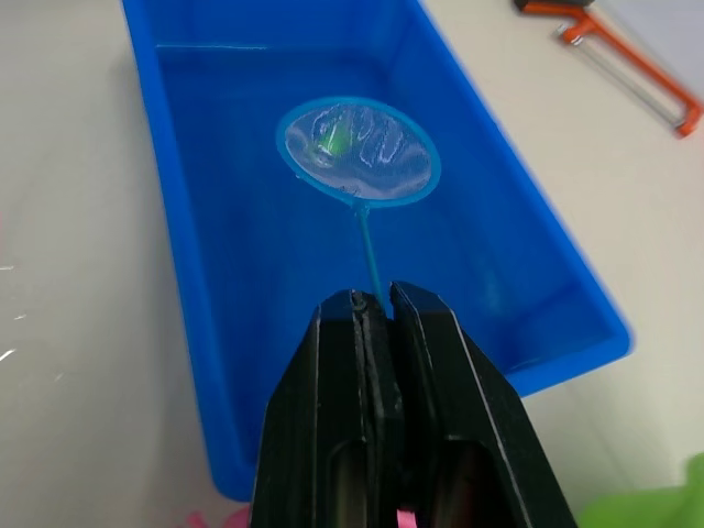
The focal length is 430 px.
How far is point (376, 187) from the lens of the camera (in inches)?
7.66

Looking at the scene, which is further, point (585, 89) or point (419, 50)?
point (585, 89)

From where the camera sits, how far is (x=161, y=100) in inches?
8.17

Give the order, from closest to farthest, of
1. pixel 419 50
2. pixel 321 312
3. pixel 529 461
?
pixel 529 461 < pixel 321 312 < pixel 419 50

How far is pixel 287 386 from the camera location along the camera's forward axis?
0.065 meters

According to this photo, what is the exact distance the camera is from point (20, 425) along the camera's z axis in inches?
7.63

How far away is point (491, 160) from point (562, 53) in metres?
0.334

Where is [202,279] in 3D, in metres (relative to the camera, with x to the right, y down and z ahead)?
(-0.058, 0.008, 0.167)

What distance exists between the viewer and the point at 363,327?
7.3cm

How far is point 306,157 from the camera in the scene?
0.191 m

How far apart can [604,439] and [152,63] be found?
1.093 feet

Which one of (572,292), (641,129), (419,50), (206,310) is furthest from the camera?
(641,129)

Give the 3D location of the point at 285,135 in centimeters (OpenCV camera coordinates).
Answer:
(-2.9, -5.4, 19.0)

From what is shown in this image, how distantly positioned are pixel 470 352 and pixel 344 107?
0.526ft

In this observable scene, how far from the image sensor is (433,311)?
0.242 feet

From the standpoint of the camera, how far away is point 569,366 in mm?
198

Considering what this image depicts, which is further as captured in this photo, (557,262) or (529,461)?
(557,262)

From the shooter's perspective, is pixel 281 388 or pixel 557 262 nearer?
pixel 281 388

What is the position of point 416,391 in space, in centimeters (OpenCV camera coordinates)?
(0.9, 1.9, 6.3)

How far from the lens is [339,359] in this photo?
0.065 meters

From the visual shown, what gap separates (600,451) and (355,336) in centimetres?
26.1

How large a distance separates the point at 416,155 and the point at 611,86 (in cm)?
41.9

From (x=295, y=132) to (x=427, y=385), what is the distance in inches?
6.02
